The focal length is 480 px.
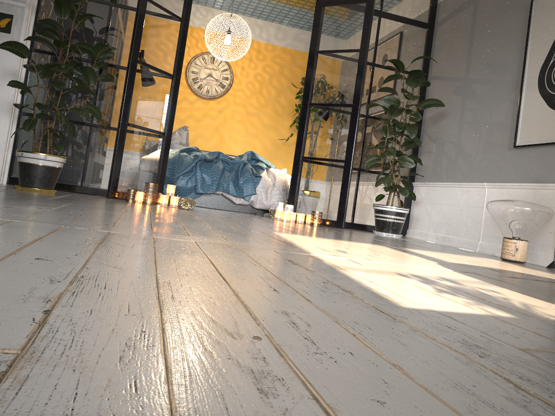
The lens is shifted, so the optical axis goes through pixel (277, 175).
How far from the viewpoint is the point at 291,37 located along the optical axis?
25.3 ft

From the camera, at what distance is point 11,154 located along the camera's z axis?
422 centimetres

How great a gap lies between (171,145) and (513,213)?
4.27 meters

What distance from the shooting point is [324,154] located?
478cm

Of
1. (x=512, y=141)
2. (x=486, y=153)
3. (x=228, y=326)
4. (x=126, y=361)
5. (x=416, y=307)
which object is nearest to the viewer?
(x=126, y=361)

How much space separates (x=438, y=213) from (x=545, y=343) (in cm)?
397

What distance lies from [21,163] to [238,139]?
4.13 m

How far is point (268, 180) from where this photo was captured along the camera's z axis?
17.5 ft

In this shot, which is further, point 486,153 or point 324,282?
point 486,153

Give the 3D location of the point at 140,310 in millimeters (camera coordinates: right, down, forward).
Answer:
(-217, 214, 758)

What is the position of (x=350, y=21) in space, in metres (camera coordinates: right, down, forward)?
(0.74, -1.54, 4.80)

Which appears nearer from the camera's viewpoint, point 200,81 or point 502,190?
point 502,190

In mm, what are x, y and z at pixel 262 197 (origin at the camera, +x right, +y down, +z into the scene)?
(-167, 240, 5183)

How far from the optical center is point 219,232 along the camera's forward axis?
2.36 metres

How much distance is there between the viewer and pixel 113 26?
14.7ft

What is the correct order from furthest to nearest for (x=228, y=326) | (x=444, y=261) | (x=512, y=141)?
(x=512, y=141) > (x=444, y=261) > (x=228, y=326)

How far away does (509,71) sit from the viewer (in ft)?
13.4

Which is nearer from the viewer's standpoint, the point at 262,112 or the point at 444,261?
the point at 444,261

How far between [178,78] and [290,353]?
4224 millimetres

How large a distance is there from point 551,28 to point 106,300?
3.98 meters

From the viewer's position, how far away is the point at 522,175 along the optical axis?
3.78 metres

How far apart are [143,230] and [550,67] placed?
10.8 feet

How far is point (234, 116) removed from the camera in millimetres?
7462
